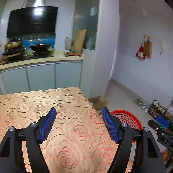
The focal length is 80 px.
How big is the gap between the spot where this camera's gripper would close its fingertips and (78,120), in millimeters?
218

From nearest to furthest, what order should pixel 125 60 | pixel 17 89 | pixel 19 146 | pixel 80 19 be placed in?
pixel 19 146 < pixel 17 89 < pixel 80 19 < pixel 125 60

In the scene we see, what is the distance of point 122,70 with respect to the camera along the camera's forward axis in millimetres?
2126

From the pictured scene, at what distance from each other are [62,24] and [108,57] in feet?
3.39

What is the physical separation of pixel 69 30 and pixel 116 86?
1832mm

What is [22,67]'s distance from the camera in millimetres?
711

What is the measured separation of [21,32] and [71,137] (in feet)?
4.90

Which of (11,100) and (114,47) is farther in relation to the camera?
(114,47)

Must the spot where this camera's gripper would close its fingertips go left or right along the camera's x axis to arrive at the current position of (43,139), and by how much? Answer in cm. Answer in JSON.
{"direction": "left", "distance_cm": 2.6}

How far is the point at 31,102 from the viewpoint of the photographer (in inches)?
13.68

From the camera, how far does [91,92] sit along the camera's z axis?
1106 millimetres

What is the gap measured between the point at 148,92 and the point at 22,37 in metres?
2.75

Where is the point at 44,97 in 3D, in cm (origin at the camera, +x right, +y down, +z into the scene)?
(-23.1, 5.9, 40.6)

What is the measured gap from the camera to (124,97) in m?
1.79

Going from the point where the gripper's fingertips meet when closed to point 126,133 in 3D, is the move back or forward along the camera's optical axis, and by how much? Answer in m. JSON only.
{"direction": "back", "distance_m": 0.067}

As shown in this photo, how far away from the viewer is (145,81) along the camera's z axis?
155.5cm

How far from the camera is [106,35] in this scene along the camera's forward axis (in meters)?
0.79

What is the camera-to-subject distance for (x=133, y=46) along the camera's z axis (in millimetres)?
1615

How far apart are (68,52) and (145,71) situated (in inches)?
66.93

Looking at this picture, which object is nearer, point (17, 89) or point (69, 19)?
point (17, 89)

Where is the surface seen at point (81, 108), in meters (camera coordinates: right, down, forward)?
(-0.025, 0.107, 0.382)

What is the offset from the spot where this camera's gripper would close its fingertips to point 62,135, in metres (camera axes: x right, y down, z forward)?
(-0.068, 0.135, 0.116)

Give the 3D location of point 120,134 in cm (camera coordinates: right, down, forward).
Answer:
(3.4, 4.5, 6.5)

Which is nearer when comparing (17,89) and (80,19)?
(17,89)

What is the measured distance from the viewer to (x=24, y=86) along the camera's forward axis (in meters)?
0.81

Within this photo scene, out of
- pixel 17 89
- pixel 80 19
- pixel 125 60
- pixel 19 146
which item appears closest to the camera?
pixel 19 146

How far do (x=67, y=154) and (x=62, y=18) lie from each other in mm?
1716
